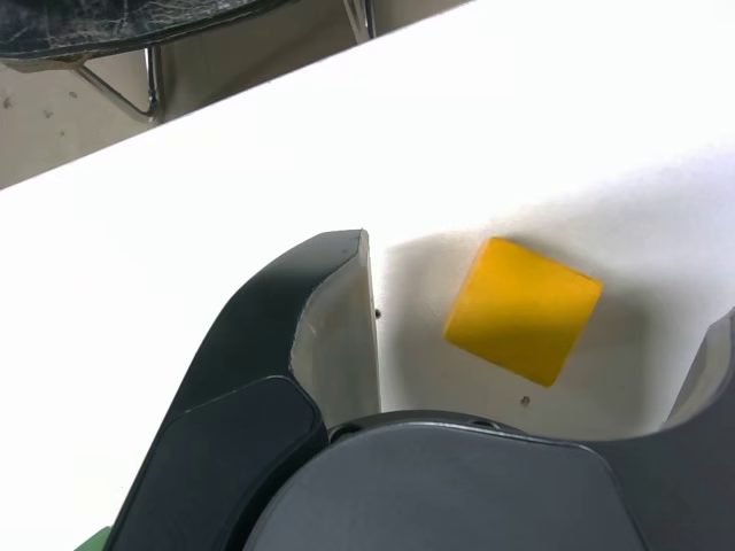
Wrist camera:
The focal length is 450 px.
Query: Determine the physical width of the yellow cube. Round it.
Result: 0.04 m
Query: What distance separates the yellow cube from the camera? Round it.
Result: 0.16 m
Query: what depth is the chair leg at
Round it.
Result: 0.98 m
